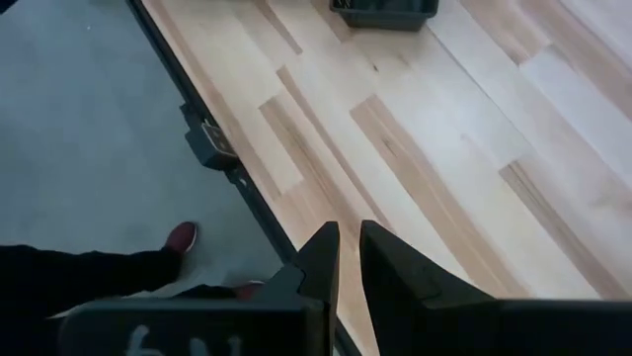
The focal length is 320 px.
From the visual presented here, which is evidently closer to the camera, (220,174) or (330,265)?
(330,265)

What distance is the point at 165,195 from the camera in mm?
1388

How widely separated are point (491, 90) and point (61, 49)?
6.637 ft

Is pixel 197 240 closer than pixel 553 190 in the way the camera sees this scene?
No

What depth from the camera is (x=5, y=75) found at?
5.451 ft

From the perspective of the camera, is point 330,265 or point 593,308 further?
point 330,265

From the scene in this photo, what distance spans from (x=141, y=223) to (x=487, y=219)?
1433 mm

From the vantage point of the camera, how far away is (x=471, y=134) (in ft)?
1.142

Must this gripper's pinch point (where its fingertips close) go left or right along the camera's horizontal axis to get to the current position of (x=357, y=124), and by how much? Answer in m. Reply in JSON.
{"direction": "right", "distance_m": 0.034}

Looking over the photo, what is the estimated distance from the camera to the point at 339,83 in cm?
38.5

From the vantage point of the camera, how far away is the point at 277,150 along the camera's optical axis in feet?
1.283

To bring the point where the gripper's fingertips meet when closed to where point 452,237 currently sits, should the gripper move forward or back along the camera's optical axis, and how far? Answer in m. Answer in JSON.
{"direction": "forward", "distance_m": 0.231}

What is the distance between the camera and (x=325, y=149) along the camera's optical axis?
0.379 m

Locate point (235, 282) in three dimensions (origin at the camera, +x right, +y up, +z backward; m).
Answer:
(-0.333, -0.405, -1.274)

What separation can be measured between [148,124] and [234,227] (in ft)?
2.081

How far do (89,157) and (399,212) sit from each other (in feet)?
5.375

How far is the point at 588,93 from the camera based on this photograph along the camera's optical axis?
33.0 centimetres

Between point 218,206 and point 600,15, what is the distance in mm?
1255

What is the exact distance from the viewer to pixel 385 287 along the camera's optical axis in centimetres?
7.8

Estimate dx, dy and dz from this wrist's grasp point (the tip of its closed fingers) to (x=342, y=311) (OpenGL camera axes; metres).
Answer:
(0.015, -0.126, -0.246)

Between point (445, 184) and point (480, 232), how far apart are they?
6.1cm

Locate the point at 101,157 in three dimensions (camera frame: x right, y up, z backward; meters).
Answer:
(-1.013, 0.104, -1.480)

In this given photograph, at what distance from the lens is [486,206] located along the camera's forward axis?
337 mm

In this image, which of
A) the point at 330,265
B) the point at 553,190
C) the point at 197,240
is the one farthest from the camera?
the point at 197,240

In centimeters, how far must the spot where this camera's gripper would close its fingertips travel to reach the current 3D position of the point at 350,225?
25.7

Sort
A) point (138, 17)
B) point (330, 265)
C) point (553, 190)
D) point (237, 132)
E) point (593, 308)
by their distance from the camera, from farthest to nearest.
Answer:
point (138, 17)
point (237, 132)
point (553, 190)
point (330, 265)
point (593, 308)

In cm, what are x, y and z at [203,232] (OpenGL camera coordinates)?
(-47.9, -21.8, -132.9)
